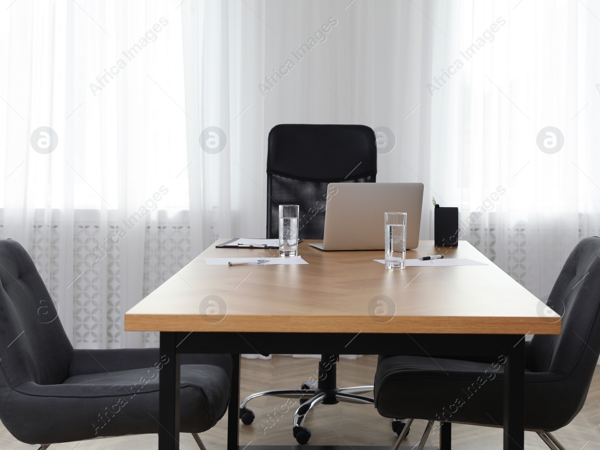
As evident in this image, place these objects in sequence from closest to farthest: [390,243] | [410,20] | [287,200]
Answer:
[390,243]
[287,200]
[410,20]

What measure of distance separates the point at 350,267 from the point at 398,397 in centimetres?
36

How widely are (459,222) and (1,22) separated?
2924 millimetres

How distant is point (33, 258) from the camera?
322 centimetres

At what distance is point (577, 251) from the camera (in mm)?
1537

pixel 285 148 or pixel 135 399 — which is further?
pixel 285 148

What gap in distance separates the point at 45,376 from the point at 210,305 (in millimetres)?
656

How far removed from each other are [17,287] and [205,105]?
6.50 ft

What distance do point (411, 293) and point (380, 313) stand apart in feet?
0.68

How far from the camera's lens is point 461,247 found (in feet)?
6.59

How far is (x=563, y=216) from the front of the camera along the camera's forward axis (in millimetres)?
3145

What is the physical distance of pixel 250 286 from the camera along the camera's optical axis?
3.86 feet

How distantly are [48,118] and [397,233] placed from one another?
250 cm

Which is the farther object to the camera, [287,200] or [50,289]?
[50,289]

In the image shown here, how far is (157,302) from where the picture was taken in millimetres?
1015

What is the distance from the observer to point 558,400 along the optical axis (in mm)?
1253

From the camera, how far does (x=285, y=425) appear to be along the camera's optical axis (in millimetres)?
2246

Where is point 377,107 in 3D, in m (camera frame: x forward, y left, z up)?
(3.18, -0.45, 0.69)

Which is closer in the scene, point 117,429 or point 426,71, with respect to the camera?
point 117,429

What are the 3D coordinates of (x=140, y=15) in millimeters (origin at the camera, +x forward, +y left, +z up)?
(3141, 923, 1210)

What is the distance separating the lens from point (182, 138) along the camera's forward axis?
3210mm

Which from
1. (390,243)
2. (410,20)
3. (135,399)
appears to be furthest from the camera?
(410,20)

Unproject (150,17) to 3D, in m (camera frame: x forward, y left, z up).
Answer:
(3.14, 0.86, 1.19)
